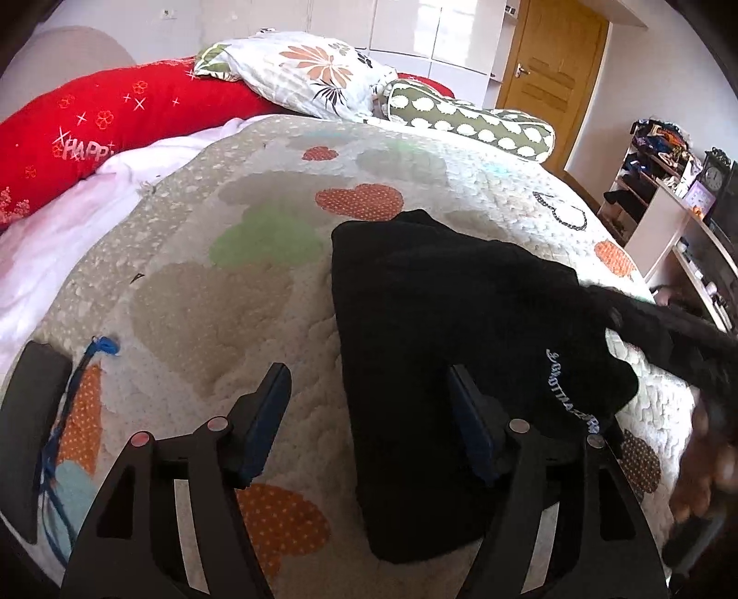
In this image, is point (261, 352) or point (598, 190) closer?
point (261, 352)

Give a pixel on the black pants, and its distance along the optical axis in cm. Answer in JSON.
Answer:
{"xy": [452, 332], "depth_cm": 14.1}

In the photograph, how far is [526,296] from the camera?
0.159 m

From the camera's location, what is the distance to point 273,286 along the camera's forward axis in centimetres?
19.1

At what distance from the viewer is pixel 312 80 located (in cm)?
43.3

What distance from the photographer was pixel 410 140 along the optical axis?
0.429m

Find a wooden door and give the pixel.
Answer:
(553, 60)

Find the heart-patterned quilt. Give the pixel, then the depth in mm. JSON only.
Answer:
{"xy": [240, 286], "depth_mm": 188}

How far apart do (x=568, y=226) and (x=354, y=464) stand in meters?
0.397

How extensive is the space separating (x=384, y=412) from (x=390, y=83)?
642mm

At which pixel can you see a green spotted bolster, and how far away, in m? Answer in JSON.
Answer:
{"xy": [470, 124], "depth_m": 0.495}

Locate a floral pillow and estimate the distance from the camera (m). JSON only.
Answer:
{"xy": [304, 74], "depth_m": 0.425}

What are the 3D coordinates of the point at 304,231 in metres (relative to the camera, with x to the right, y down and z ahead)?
(-0.053, -0.061, 0.237)

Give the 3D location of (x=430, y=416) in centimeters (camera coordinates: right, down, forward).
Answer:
(2.8, 4.9, 11.4)

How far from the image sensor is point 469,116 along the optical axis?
0.488m

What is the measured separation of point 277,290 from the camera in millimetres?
190

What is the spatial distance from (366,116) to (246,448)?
640 millimetres

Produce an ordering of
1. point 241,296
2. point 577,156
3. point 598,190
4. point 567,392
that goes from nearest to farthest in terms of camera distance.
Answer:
1. point 567,392
2. point 241,296
3. point 598,190
4. point 577,156

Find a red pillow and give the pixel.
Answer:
(92, 129)

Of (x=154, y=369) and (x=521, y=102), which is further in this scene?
(x=521, y=102)

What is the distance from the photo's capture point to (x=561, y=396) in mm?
123

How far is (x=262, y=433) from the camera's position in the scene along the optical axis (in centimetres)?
7.8

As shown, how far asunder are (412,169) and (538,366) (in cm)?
30.1
